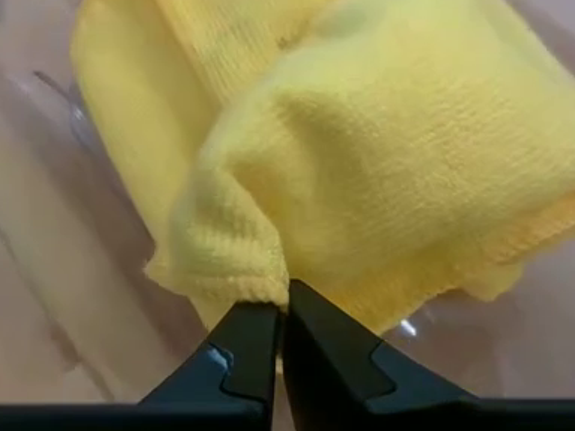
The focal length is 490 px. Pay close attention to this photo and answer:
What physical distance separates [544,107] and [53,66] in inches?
8.11

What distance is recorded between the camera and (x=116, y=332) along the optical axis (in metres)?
0.194

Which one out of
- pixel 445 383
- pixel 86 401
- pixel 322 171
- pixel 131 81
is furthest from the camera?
pixel 86 401

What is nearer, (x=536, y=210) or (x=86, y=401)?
(x=536, y=210)

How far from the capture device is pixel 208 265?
100 millimetres

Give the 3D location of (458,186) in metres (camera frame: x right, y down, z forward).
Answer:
(0.039, -0.007, 0.117)

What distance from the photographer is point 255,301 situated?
0.304ft

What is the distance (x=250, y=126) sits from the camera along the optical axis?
10.6 centimetres

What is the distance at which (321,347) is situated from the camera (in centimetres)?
7.6

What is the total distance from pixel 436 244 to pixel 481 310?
73 mm

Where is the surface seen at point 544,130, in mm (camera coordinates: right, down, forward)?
(62, -20, 124)

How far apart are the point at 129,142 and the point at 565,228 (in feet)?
0.427

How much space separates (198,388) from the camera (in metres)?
0.061

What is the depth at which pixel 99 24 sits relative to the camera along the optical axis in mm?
173

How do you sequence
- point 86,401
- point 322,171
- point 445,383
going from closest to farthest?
point 445,383 → point 322,171 → point 86,401

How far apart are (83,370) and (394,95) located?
16.1cm

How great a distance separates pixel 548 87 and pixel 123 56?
0.434 ft

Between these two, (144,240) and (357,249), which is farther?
(144,240)

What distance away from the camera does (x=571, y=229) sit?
131 millimetres

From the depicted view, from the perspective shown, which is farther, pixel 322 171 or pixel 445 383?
pixel 322 171

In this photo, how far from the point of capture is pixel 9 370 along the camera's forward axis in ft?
0.638

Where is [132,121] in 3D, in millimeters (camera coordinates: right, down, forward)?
(-53, -32, 162)

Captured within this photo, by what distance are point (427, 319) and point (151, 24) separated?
0.143m
